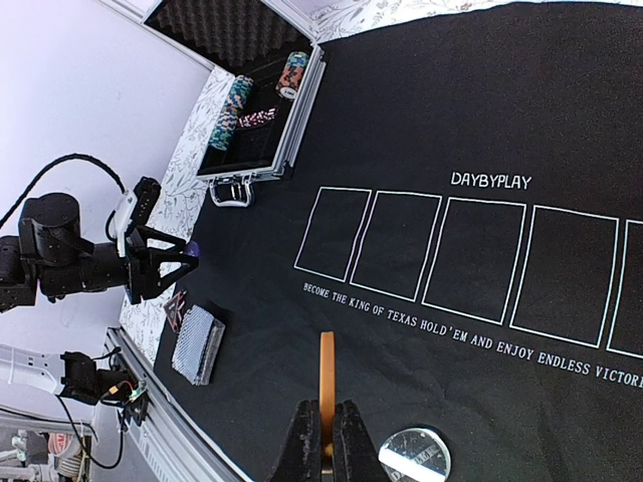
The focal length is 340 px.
Query: Quick one: depth of the spot at pixel x=480, y=200, in cm? Reply in plain English.
Result: The range from the camera to the spot at pixel x=480, y=200 is 26 centimeters.
Query: Quick check: how far is the spot at pixel x=113, y=207 from the spot at pixel x=480, y=200, in cm? Reply in plain English.
Result: The distance of the spot at pixel x=113, y=207 from the spot at pixel x=480, y=200 is about 77 centimeters.
Query: How far off is the spot at pixel x=300, y=24 from whoever took this picture, in cm? Reply in plain English.
Result: Along the camera's viewing axis, the spot at pixel x=300, y=24 is 41 centimeters out.
Query: How far into the scene is the spot at pixel x=518, y=127, counting from the camera, in cm? Reply in plain English.
Result: From the lens, the spot at pixel x=518, y=127 is about 26 centimeters away.
Query: The spot at pixel x=113, y=207 is further than the spot at pixel x=162, y=345 by how much, in cm? Reply in plain English.
Result: Along the depth axis, the spot at pixel x=113, y=207 lies beyond the spot at pixel x=162, y=345 by 19 centimeters.
